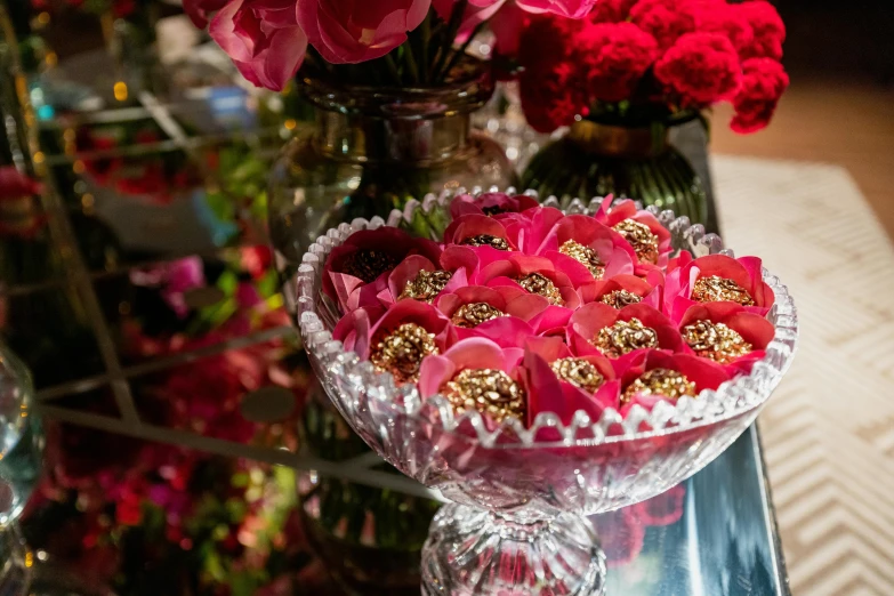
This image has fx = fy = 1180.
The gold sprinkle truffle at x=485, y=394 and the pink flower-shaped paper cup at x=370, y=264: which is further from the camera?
The more distant is the pink flower-shaped paper cup.
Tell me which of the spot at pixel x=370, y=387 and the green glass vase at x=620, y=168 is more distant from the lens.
Farther: the green glass vase at x=620, y=168
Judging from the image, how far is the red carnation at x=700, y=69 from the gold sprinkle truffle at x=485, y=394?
My estimate is 0.292 m.
